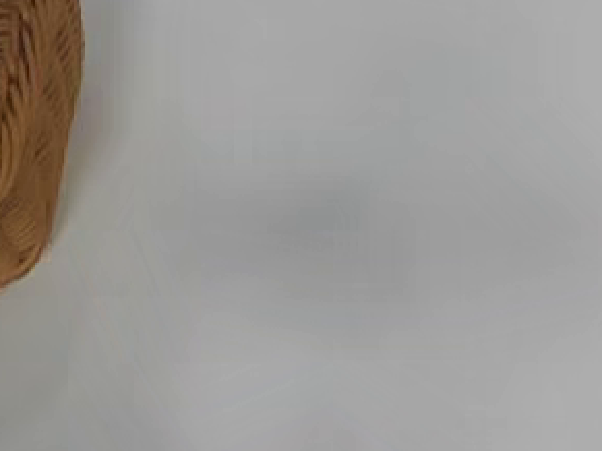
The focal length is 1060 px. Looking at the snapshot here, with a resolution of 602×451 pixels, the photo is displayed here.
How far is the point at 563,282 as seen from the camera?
1.322 feet

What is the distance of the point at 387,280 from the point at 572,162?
0.300 feet

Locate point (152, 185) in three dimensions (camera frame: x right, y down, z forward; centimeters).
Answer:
(-6.1, -1.6, 44.6)

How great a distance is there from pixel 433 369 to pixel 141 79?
0.19m

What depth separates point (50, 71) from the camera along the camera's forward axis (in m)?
0.42

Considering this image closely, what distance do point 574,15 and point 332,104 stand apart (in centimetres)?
11.5

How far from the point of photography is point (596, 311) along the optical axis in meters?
0.40

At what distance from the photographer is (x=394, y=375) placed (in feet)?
1.27

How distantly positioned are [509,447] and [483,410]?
0.02 metres

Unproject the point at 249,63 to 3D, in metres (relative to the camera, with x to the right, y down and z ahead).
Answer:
(-0.022, -0.071, 0.478)

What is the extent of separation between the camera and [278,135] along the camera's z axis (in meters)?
0.46

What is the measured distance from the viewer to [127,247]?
0.43 metres

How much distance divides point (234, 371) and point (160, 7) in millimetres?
190

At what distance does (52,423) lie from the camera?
39.1 centimetres

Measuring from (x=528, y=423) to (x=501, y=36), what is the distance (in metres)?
0.18

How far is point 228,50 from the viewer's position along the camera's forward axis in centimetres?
48.3

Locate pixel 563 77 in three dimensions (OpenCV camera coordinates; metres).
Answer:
(0.112, -0.063, 0.456)

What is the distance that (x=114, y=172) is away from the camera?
45.1cm
